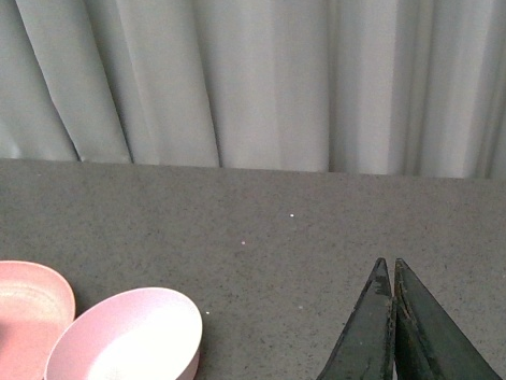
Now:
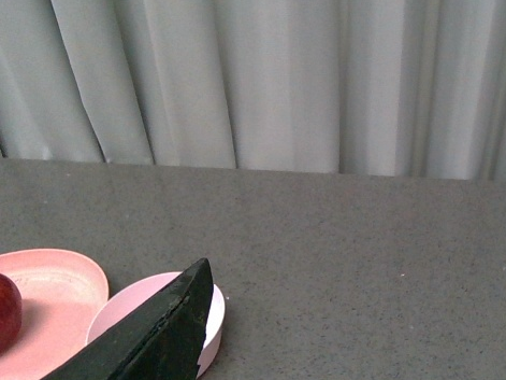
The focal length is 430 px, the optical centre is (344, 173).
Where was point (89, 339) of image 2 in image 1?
[49, 367]
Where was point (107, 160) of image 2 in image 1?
[82, 159]
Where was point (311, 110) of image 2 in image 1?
[298, 105]
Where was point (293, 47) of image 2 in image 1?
[278, 38]
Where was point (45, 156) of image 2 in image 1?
[14, 155]
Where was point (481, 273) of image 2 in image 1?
[480, 282]
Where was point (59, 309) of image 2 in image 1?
[21, 328]
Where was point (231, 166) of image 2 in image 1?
[214, 164]
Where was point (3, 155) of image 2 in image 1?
out of view
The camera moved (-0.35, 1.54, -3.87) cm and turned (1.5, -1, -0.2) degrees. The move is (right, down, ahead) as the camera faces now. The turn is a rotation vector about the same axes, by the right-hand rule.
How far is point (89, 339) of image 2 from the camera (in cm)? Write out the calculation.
Same point in image 1: (49, 367)
Lens distortion: small
Without the rotation = (49, 367) rotated by (-1.5, 1, 0.2) degrees = (56, 377)
Shift in y = 377 - 339 = 38 px
Pixels from centre = 377 - 173 = 204 px
Depth = (focal length * move down - pixels from centre * move ahead) / shift = (430 * 1.54 - 204 * (-3.87)) / 38 = (662.2 - (-789.48)) / 38 = 1451.68 / 38 = 38.2 cm
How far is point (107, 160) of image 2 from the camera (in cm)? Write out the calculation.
Same point in image 1: (82, 159)
Lens distortion: small
Without the rotation = (82, 159) rotated by (-1.5, 1, 0.2) degrees = (92, 169)
Shift in x = 92 - 107 = -15 px
Pixels from centre = 92 - 344 = -252 px
Depth = (focal length * move right - pixels from centre * move ahead) / shift = (430 * (-0.35) - (-252) * (-3.87)) / (-15) = (-150.5 - 975.24) / (-15) = -1125.74 / (-15) = 75.0 cm
